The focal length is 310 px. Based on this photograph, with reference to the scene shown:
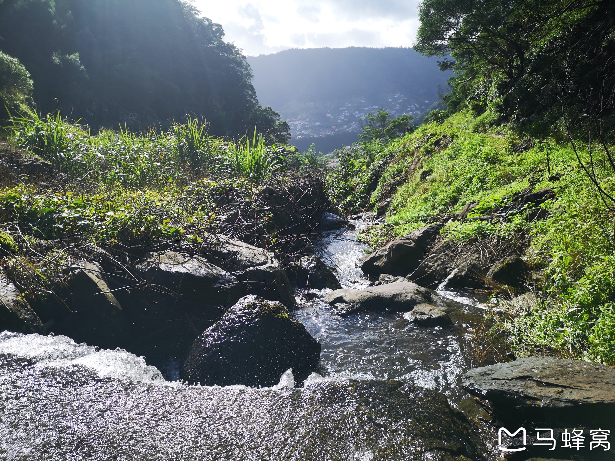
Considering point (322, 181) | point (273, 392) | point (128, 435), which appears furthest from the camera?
point (322, 181)

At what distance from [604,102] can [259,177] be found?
862 cm

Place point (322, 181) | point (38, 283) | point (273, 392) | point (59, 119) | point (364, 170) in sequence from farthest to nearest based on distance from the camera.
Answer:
1. point (364, 170)
2. point (322, 181)
3. point (59, 119)
4. point (38, 283)
5. point (273, 392)

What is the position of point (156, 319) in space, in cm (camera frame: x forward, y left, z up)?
(419, 201, -118)

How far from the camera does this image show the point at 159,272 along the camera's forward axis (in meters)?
4.22

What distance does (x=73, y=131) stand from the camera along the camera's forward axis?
835cm

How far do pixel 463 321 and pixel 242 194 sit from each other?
4.89m

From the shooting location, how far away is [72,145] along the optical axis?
730cm

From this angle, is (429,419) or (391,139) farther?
(391,139)

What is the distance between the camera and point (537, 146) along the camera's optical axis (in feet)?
26.1

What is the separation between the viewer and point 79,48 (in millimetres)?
32500

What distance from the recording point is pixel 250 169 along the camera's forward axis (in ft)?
26.6

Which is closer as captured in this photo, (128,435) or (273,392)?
(128,435)

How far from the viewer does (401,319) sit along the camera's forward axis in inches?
183

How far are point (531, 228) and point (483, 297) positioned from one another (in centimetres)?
138

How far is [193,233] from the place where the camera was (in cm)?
520

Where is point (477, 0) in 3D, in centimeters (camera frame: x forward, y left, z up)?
(1242, -671, 910)

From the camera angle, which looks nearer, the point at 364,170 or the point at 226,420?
the point at 226,420

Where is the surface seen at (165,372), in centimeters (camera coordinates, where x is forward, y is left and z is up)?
(351, 158, -159)

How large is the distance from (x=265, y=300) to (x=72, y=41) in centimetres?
4095

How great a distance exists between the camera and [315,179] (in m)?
10.1

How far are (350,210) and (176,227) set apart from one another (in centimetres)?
1040

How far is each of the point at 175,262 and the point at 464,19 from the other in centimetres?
1464
